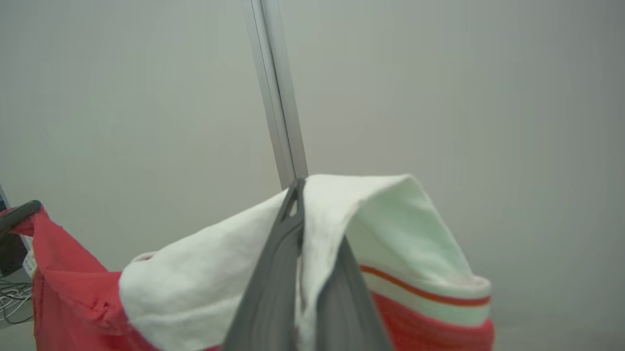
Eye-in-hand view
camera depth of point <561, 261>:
48.3 cm.
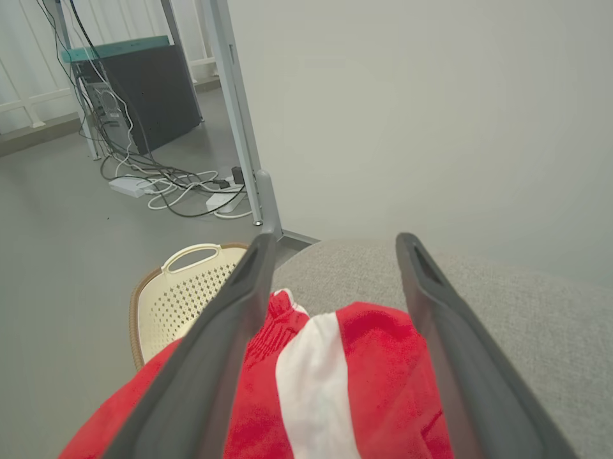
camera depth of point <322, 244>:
34.6 cm.
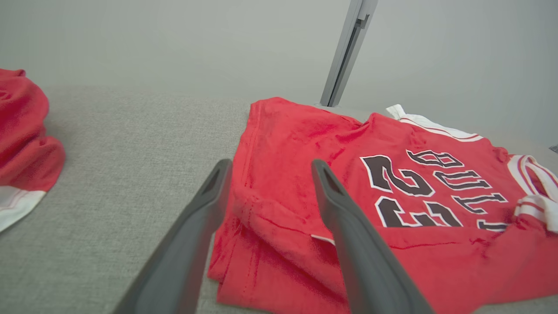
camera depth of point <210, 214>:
7.3 cm.
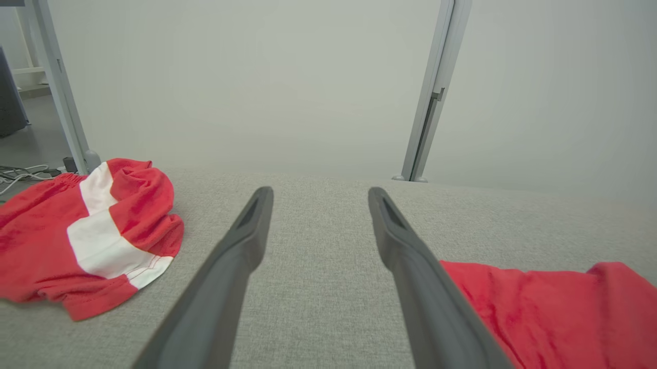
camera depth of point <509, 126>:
68.7 cm.
